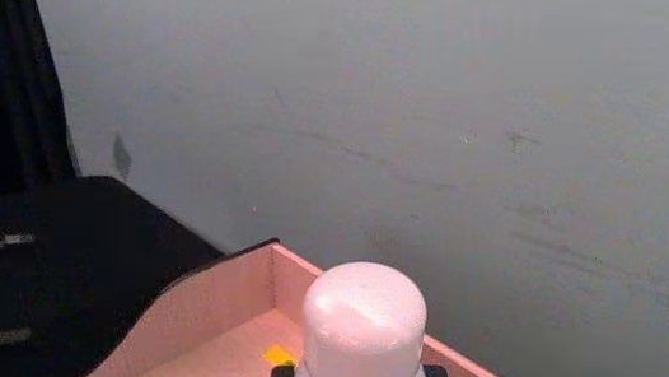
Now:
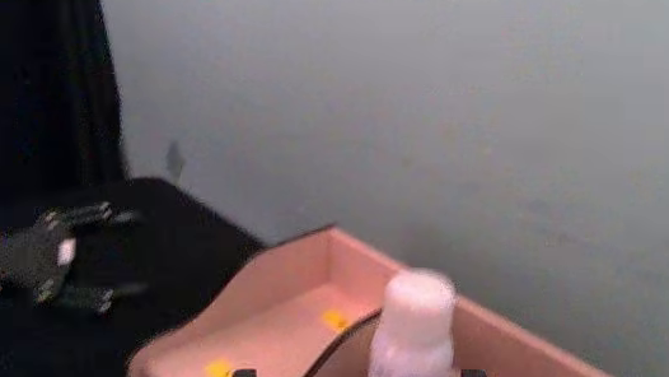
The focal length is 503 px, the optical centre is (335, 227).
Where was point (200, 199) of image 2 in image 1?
[150, 200]
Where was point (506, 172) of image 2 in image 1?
[490, 165]
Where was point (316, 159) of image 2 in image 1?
[266, 153]
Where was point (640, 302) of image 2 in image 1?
[668, 331]
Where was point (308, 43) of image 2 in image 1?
[247, 13]
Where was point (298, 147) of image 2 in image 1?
[245, 139]
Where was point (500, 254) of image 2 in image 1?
[485, 266]
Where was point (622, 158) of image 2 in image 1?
[643, 143]
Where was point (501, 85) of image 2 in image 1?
[479, 52]
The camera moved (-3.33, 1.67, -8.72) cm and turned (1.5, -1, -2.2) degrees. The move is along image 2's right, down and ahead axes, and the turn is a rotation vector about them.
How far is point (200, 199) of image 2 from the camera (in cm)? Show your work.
Match in image 1: (150, 200)
Lens distortion: small
With the camera's turn undone = (150, 200) rotated by (-1.5, 1, 2.2) degrees = (161, 206)
Shift in x = 161 − 200 = -39 px
Pixels from centre = 161 − 335 = -174 px
Depth = (focal length × move right − pixels from centre × move ahead) ÷ shift = (503 × (-3.33) − (-174) × (-8.72)) ÷ (-39) = (-1674.99 − 1517.28) ÷ (-39) = -3192.27 ÷ (-39) = 81.9 cm
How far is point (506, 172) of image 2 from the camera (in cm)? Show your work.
Match in image 1: (490, 165)
Lens distortion: small
With the camera's turn undone = (490, 165) rotated by (-1.5, 1, 2.2) degrees = (501, 184)
Shift in y = 184 − 172 = 12 px
Pixels from centre = 184 − 227 = -43 px
Depth = (focal length × move down − pixels from centre × move ahead) ÷ shift = (503 × 1.67 − (-43) × (-8.72)) ÷ 12 = (840.01 − 374.96) ÷ 12 = 465.05 ÷ 12 = 38.8 cm
